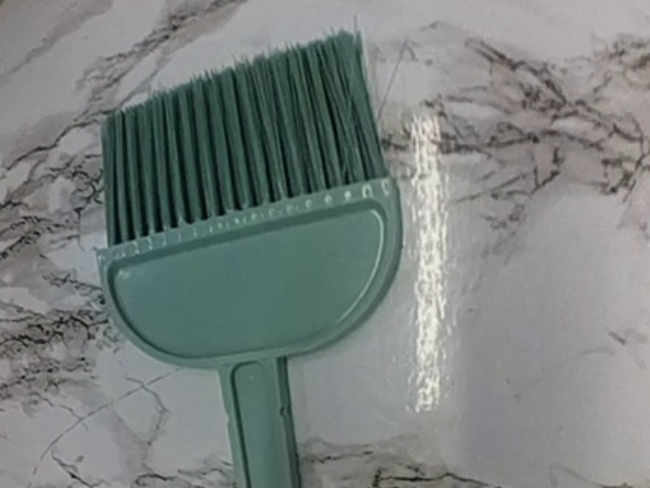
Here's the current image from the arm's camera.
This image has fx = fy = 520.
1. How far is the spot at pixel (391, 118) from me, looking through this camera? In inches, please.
7.2 in.
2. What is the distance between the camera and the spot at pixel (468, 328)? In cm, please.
16.6 cm.
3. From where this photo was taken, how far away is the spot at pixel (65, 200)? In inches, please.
8.7 in.
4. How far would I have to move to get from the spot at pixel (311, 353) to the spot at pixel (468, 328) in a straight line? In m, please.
0.055 m.
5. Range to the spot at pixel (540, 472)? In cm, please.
15.1 cm.
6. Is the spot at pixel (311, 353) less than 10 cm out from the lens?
No.
